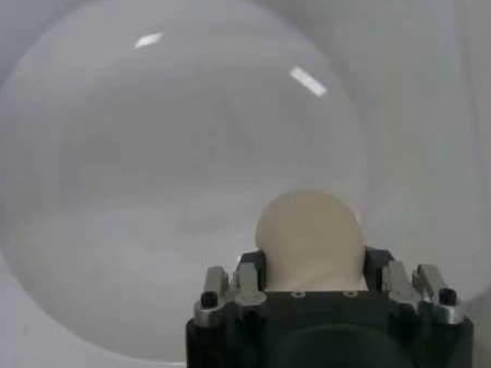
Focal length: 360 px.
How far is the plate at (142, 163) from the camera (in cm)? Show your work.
Actual size ≈ 30.6 cm
Opposite edges: (16, 277), (307, 38)
Size in the image = √((307 - 16)² + (277 - 38)²) = 377 px
Depth = focal length × actual size / size in the image = 360 × 30.6 / 377 = 29.2 cm
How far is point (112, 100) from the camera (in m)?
0.282
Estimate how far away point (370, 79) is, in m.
0.383
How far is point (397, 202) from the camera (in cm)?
39.7
